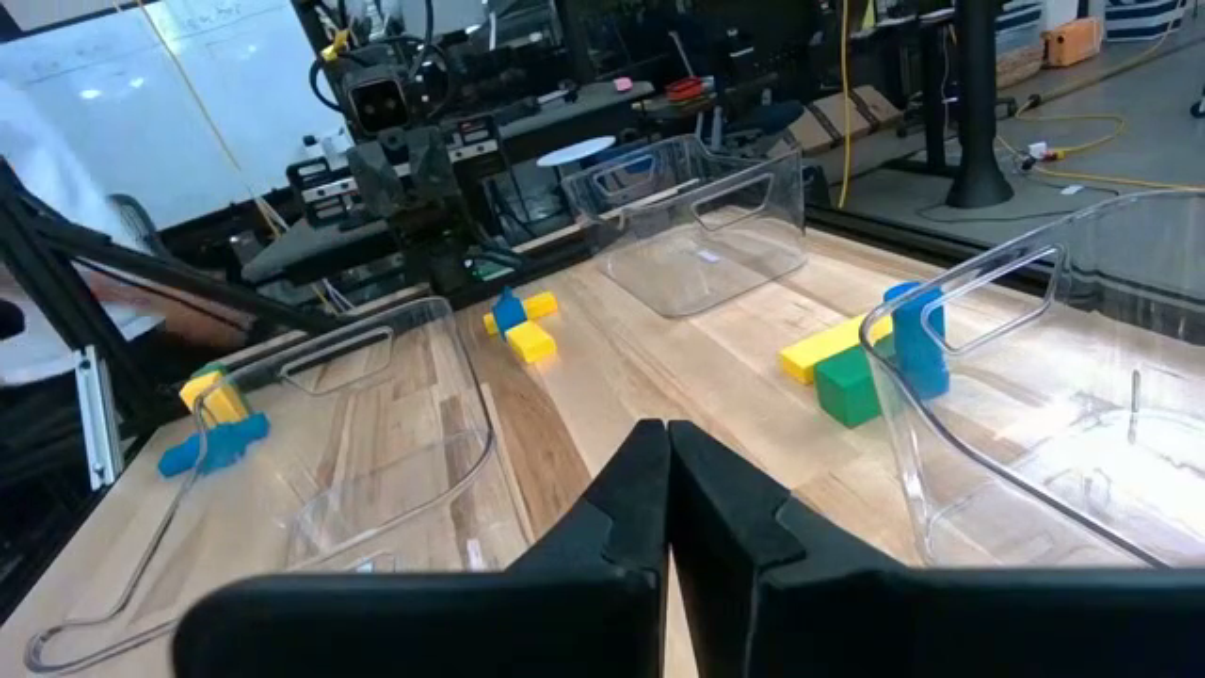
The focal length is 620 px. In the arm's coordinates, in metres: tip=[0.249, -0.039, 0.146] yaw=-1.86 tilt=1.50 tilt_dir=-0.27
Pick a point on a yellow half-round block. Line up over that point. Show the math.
Yellow half-round block: at (793, 356)
Where the gripper would land: below the image
Error right in the image ≈ 0.070 m
Error up in the image ≈ 0.276 m
Image right, in the arm's axes = (cos(yaw), sin(yaw)) = (cos(-1.86), sin(-1.86)) = (-0.285, -0.958)
Image up, in the arm's axes = (-sin(yaw), cos(yaw)) = (0.958, -0.285)
Move = error right * image right + error up * image up = 0.070 * (-0.285, -0.958) + 0.276 * (0.958, -0.285) = (0.244, -0.146) m
New position = tip + move = (0.249, -0.039) + (0.244, -0.146) = (0.493, -0.185) m
Length of the move = sqrt(0.244^2 + (-0.146)^2) = 0.284 m
Lined up before moving (within 0.02 m)? 0.284 >= 0.02, so no
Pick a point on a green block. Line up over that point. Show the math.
Green block: at (848, 394)
Where the gripper would land: below the image
Error right in the image ≈ 0.084 m
Error up in the image ≈ 0.208 m
Image right, in the arm's axes = (cos(yaw), sin(yaw)) = (cos(-1.86), sin(-1.86)) = (-0.285, -0.958)
Image up, in the arm's axes = (-sin(yaw), cos(yaw)) = (0.958, -0.285)
Move = error right * image right + error up * image up = 0.084 * (-0.285, -0.958) + 0.208 * (0.958, -0.285) = (0.175, -0.140) m
New position = tip + move = (0.249, -0.039) + (0.175, -0.140) = (0.424, -0.179) m
Length of the move = sqrt(0.175^2 + (-0.140)^2) = 0.224 m
Lined up before moving (within 0.02 m)? 0.224 >= 0.02, so no
